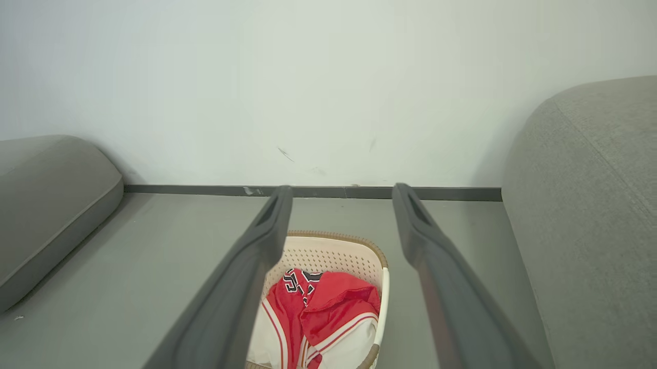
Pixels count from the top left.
The picture puts the spot at (x=177, y=39) at a depth of 55.9 centimetres.
The Euclidean distance from the spot at (x=487, y=269) to the spot at (x=182, y=17) measures 82.3 centimetres.
The camera sees the spot at (x=401, y=63) at a depth of 47.2 centimetres.
Measured in 3D, the distance from the spot at (x=80, y=268) to the spot at (x=177, y=39) is 77.8 centimetres.
The spot at (x=487, y=269) is at a depth of 51.1 centimetres.
The estimated distance from the spot at (x=341, y=278) to the spot at (x=401, y=63) is 42.8 centimetres.
